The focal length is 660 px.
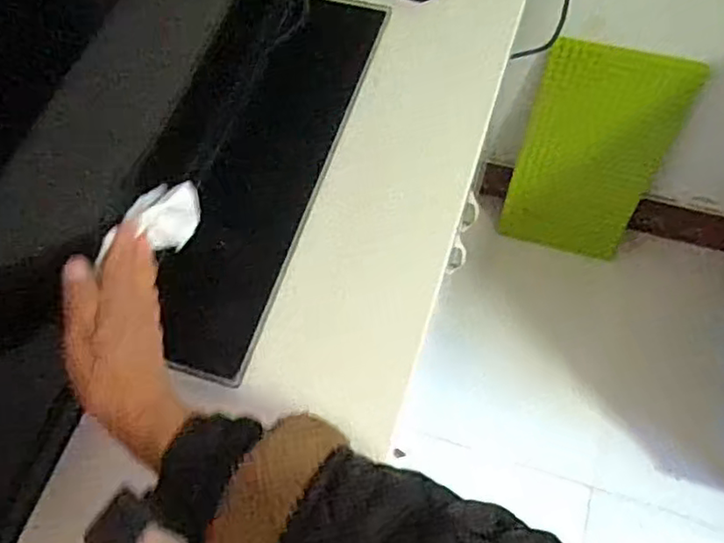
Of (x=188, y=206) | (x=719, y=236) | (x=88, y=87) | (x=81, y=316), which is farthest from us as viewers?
(x=719, y=236)

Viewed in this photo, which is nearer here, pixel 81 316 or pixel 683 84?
pixel 81 316

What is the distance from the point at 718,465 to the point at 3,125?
4.383 ft

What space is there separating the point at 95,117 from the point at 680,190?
1036 mm

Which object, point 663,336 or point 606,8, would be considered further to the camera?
point 663,336

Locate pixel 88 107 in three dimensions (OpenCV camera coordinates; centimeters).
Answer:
(-28.8, -17.2, 68.0)

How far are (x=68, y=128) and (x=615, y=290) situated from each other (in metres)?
1.17

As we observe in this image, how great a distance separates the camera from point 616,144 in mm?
1172

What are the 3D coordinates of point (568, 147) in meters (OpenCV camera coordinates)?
(0.369, -0.223, 1.200)

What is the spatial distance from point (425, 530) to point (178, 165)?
374 mm

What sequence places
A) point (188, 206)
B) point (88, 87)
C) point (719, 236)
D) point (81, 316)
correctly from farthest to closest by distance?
1. point (719, 236)
2. point (88, 87)
3. point (188, 206)
4. point (81, 316)

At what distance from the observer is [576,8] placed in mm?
1034

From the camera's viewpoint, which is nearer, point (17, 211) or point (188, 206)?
point (188, 206)

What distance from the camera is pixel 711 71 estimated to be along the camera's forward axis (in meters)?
1.04

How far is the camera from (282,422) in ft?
1.14

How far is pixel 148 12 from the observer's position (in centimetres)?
70.5

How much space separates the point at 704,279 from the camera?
123.7 centimetres

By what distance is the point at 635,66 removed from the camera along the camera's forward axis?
1068 mm

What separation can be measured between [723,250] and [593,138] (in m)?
0.31

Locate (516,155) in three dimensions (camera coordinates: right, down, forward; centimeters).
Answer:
(28.9, -21.9, 125.2)

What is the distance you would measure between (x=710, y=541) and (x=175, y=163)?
3.365ft

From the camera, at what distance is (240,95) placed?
571 millimetres

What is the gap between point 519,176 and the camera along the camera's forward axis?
127.2 centimetres
